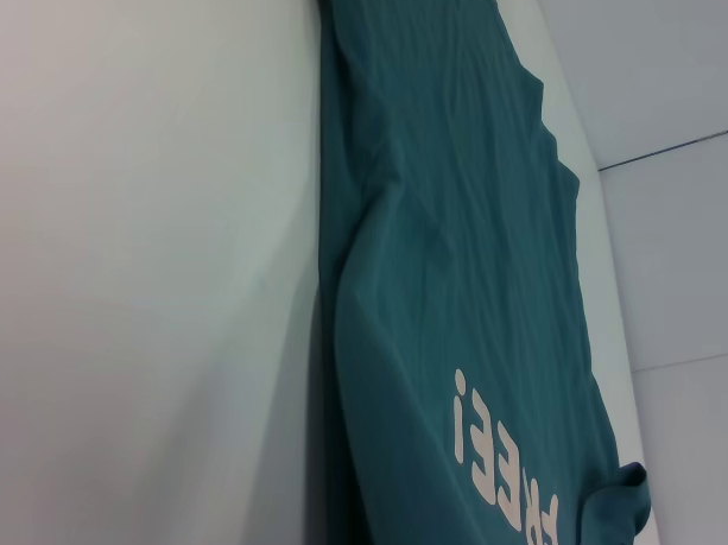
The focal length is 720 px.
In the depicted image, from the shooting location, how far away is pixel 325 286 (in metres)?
0.251

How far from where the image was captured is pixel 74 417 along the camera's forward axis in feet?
0.470

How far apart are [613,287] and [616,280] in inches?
2.91

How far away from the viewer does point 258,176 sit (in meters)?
0.231

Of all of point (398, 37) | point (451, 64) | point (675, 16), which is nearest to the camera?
point (398, 37)

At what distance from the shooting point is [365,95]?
29.7cm

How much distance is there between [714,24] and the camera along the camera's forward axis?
1.013 m

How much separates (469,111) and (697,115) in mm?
778

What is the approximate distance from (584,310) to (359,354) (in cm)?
58.1

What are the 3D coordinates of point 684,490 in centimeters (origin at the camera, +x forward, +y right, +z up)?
(91.5, 40.0, -27.3)

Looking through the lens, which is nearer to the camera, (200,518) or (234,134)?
(200,518)

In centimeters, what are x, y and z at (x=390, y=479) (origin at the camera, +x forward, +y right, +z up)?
(22.7, 0.8, -6.5)

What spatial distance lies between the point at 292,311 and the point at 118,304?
0.248ft

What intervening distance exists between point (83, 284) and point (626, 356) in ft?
3.200

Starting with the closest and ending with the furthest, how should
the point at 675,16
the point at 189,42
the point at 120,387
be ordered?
1. the point at 120,387
2. the point at 189,42
3. the point at 675,16

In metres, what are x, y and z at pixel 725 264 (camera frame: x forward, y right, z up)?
(1.045, 0.511, 0.012)

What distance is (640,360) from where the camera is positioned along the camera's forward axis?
1039 millimetres

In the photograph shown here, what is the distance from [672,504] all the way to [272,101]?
856mm

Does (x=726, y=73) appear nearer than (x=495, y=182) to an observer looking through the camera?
No

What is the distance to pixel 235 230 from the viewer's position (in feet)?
0.694

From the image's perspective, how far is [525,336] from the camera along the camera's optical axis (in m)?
0.499

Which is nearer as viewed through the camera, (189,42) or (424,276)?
(189,42)

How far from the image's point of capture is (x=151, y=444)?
6.32 inches
